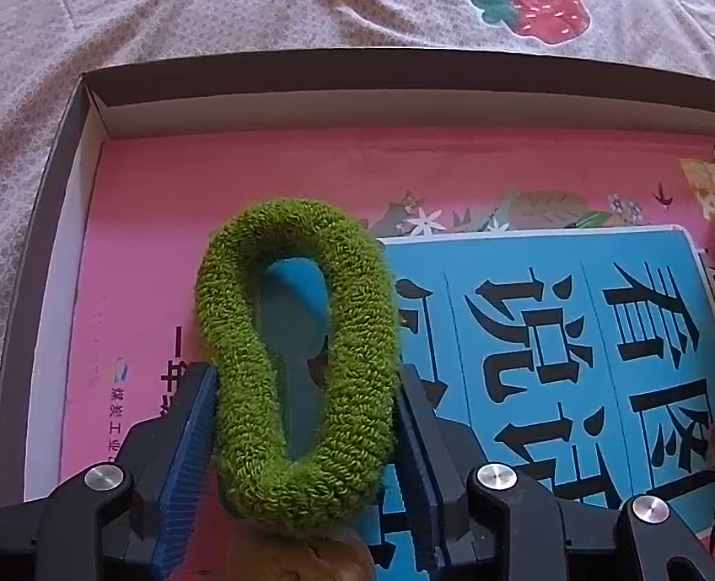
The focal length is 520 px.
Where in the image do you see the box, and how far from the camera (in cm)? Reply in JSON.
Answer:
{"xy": [383, 88], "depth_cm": 17.7}

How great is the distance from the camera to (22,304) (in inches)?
4.73

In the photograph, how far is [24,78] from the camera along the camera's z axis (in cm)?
17.7

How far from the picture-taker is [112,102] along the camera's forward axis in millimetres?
162

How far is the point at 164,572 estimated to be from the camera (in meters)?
0.067

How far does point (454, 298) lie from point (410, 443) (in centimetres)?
7.4

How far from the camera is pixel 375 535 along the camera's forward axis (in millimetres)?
130

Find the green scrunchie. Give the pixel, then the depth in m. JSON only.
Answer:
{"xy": [298, 366], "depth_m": 0.148}

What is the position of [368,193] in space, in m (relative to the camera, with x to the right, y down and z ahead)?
(0.004, -0.032, 0.173)

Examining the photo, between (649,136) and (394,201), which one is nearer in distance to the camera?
(394,201)

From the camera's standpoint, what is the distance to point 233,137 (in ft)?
0.581

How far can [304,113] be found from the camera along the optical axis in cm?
17.9

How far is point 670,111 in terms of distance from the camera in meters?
0.195

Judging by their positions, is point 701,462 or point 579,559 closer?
point 579,559

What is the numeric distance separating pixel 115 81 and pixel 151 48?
47 mm

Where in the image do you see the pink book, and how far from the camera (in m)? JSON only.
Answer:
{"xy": [147, 273], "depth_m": 0.154}

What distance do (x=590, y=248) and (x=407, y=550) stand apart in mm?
117

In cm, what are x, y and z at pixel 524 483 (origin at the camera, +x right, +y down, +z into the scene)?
(2.8, 3.2, 7.9)

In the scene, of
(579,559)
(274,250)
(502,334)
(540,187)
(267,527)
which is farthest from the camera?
(540,187)
